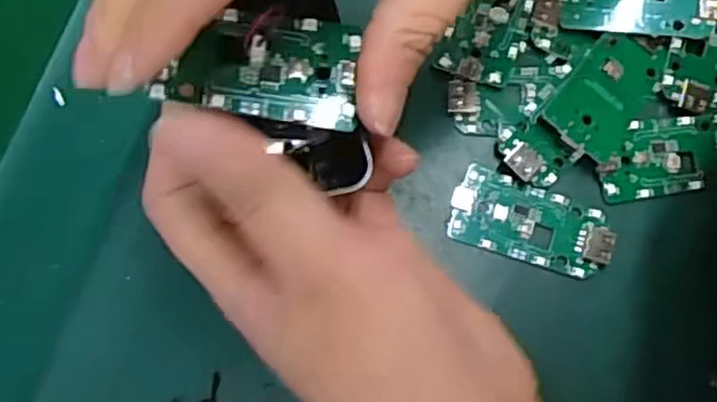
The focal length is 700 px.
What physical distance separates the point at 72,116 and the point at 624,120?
0.222 meters

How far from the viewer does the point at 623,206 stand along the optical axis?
11.04 inches

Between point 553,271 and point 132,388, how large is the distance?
16.6 cm

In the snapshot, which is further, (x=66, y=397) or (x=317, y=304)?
(x=66, y=397)

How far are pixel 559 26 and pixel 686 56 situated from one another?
0.178 feet

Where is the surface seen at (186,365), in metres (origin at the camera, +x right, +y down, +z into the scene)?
(-0.065, 0.062, 0.263)

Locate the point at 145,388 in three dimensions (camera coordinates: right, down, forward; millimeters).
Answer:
(-79, 70, 260)

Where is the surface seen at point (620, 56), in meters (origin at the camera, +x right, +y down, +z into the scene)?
(0.107, -0.059, 0.285)

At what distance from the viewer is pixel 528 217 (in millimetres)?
279

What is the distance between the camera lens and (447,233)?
278mm

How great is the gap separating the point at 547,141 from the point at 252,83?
14.0cm

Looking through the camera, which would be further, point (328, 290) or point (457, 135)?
point (457, 135)

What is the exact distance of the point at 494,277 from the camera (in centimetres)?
27.3

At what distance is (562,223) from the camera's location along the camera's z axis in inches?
10.94

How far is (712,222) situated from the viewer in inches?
11.08

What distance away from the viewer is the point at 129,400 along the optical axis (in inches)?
10.21

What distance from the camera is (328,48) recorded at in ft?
0.643

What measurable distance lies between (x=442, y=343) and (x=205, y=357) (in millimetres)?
128

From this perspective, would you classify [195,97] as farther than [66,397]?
No

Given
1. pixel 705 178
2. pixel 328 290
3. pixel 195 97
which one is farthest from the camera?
pixel 705 178

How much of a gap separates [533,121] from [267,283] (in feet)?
0.503

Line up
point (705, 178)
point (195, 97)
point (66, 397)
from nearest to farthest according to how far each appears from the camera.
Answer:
point (195, 97) → point (66, 397) → point (705, 178)

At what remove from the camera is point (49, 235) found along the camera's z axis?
272 mm
